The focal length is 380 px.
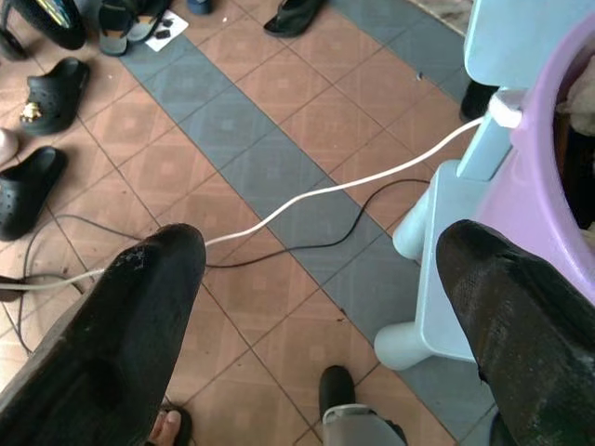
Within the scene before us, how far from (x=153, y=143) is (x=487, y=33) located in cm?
84.3

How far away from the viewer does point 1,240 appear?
921 millimetres

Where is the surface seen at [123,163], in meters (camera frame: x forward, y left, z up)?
(0.972, 0.457, 0.152)

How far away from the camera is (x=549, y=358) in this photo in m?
0.06

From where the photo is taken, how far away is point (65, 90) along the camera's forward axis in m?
1.00

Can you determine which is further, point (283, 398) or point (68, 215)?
point (68, 215)

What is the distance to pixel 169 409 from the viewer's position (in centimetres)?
77.1

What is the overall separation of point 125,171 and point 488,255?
1019 mm

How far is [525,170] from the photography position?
23.6 cm

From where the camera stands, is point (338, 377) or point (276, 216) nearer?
point (338, 377)

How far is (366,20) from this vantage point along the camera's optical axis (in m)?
1.03

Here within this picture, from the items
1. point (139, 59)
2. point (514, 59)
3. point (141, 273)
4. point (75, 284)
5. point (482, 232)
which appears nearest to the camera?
point (141, 273)

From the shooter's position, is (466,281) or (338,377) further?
(338,377)

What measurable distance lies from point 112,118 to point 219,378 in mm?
732

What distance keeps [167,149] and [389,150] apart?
0.56 meters

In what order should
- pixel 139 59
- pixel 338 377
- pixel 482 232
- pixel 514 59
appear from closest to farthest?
pixel 482 232 < pixel 514 59 < pixel 338 377 < pixel 139 59

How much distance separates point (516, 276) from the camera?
7.0 centimetres

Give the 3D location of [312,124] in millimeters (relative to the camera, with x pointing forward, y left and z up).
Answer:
(956, -31, 248)

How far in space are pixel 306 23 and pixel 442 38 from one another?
0.37 meters

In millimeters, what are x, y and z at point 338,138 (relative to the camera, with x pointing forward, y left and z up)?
(937, -94, 208)

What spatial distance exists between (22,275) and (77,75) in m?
0.55

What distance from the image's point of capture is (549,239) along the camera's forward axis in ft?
0.70

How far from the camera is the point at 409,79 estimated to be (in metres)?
0.97
